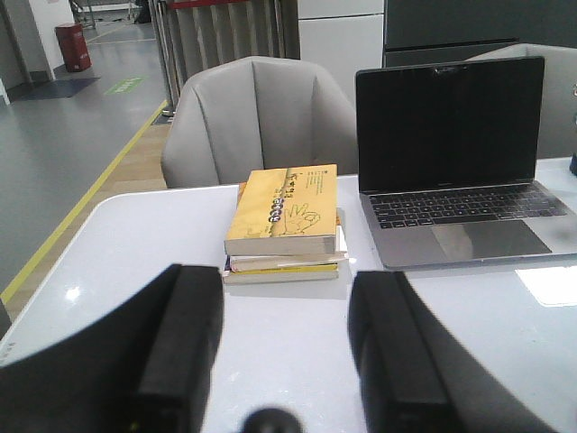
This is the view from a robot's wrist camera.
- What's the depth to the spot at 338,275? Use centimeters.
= 58.9
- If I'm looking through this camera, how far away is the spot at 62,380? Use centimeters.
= 6.6
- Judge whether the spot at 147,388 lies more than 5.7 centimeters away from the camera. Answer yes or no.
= Yes.
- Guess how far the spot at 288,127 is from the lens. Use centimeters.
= 109.3
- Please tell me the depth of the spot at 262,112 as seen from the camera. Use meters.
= 1.101
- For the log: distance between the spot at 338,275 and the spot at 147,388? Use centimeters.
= 52.8
